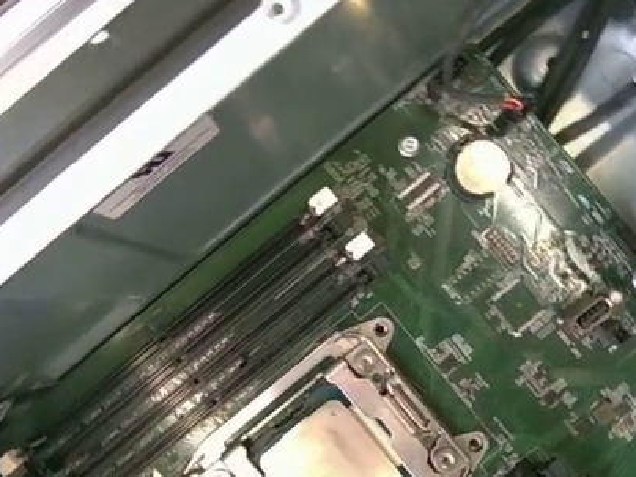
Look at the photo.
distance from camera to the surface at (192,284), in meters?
The distance from the camera to the surface at (192,284) is 0.235 meters.

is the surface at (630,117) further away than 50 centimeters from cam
Nope

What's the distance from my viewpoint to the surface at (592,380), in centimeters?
The distance between the lens and the surface at (592,380) is 23.3 centimeters.

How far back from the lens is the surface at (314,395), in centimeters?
The surface at (314,395) sits 22.9 centimeters from the camera.

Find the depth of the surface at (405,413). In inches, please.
From the lens, the surface at (405,413) is about 8.9 inches away.

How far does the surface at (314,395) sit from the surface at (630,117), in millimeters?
The surface at (630,117) and the surface at (314,395) sit about 167 millimeters from each other.

